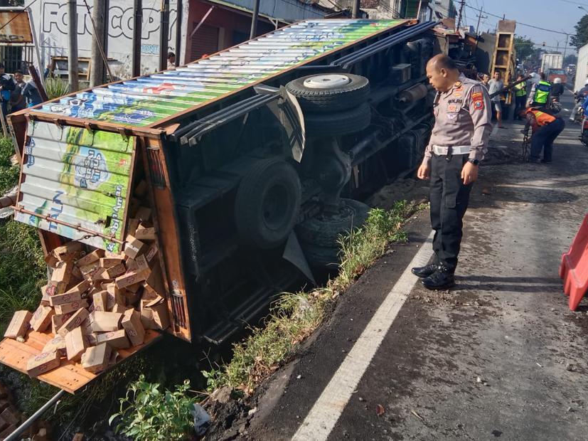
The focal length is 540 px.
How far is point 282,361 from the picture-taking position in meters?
3.61

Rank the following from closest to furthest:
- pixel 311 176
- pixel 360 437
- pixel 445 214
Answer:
pixel 360 437 → pixel 445 214 → pixel 311 176

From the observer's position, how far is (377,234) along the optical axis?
218 inches

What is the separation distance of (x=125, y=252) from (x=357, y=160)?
3.78 metres

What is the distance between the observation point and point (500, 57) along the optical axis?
18091 millimetres

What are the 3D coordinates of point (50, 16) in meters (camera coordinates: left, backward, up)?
(7.82, -16.86, 6.56)

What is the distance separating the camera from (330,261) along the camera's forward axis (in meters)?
5.86

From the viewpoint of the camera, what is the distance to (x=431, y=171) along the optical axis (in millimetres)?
4597

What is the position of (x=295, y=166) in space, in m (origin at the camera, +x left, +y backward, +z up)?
(-0.01, -6.21, 0.62)

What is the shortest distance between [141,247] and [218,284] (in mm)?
1051

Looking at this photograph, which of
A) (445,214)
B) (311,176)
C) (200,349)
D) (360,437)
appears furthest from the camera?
(311,176)

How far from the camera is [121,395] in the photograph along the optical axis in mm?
5201

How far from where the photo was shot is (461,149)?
431 cm

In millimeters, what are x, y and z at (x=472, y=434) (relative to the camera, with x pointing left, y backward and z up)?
(-921, -2830, -1109)

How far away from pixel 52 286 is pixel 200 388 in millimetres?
1690

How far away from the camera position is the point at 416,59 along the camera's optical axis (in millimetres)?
9291

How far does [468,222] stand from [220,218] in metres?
2.97

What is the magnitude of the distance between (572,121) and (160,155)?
17.6 meters

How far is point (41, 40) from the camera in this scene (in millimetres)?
16979

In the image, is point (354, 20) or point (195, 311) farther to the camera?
point (354, 20)

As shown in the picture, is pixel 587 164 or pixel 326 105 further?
pixel 587 164

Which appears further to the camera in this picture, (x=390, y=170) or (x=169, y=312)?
(x=390, y=170)

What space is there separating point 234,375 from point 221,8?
15.2 metres
